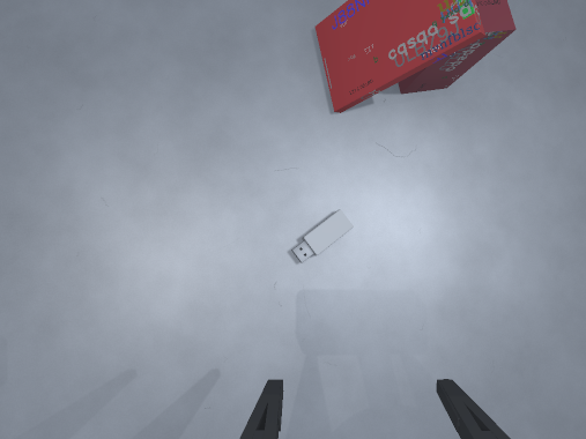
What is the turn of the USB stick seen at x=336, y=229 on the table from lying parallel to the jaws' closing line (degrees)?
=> 37
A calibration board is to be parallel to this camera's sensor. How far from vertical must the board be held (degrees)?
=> 78
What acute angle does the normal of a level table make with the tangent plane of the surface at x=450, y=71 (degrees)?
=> 0
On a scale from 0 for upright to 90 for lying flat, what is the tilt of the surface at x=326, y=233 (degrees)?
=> 90
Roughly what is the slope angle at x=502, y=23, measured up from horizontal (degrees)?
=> 0
